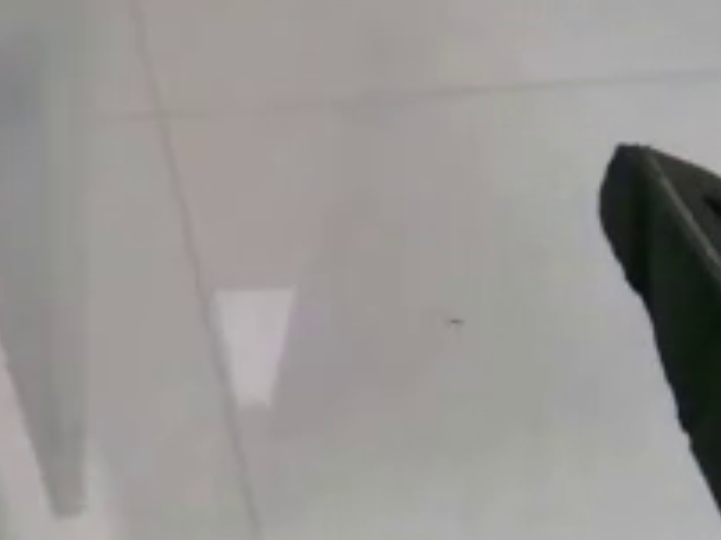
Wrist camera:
Estimate depth: the surface at [133, 392]. Roughly 84.6 centimetres.
Between the surface at [651, 513] and the surface at [207, 19], which is at greater depth? The surface at [207, 19].
Let me know the depth of the surface at [442, 282]. Roughly 96.4 centimetres.
distance from camera to the surface at [218, 37]? Roughly 108.7 centimetres.
What is the depth value of the surface at [147, 62]? Roughly 105.1 centimetres.
Report the depth value at the surface at [239, 428]. Roughly 84.8 centimetres.
What is the true 3D distance from the surface at [442, 282] to the surface at [207, 19]? Roughly 34.8 centimetres.
